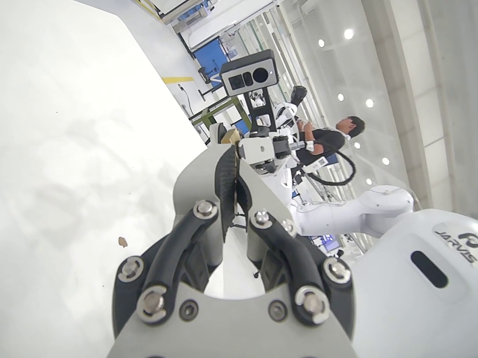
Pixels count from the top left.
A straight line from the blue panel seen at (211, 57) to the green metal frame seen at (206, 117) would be 153.5 inches long.
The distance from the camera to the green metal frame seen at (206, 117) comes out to 73.2 inches.
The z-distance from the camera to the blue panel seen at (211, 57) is 199.9 inches.
